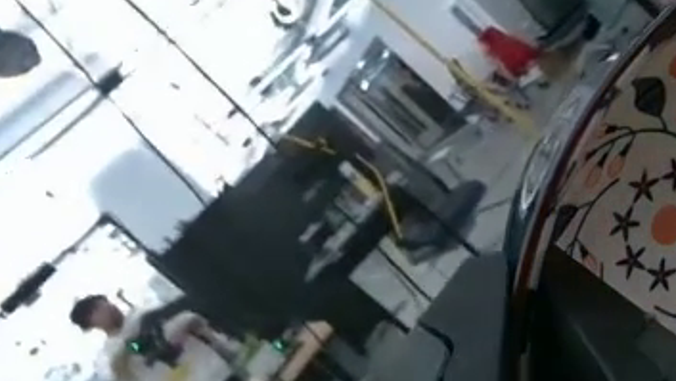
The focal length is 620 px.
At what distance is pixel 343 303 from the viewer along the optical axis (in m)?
2.77

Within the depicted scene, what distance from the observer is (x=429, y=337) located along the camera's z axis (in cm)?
7.2

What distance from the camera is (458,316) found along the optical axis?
76 millimetres

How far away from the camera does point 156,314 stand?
2.89 m

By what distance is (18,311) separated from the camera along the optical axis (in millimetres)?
3150

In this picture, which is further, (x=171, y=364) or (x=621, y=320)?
(x=171, y=364)

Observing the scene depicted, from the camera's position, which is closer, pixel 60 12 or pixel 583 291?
pixel 583 291

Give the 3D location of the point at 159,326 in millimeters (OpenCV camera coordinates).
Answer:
(-744, 580, 2870)

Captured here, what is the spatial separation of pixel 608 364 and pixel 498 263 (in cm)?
3.5

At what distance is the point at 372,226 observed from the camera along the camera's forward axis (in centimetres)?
281.8

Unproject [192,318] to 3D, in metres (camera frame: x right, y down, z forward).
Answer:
(-0.610, 0.552, 2.865)

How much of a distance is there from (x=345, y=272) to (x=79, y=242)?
1290 millimetres

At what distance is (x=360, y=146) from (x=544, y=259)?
2.57m

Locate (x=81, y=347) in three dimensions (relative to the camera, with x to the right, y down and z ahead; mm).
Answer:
(-1143, 710, 3103)

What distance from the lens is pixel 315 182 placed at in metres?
2.84

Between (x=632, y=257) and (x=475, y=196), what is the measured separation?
3.49 metres

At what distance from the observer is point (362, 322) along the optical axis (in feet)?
9.13

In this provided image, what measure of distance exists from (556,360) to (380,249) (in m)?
2.93

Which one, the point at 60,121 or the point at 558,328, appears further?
the point at 60,121

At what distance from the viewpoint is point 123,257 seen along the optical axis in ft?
10.35

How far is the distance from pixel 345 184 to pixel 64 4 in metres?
1.60
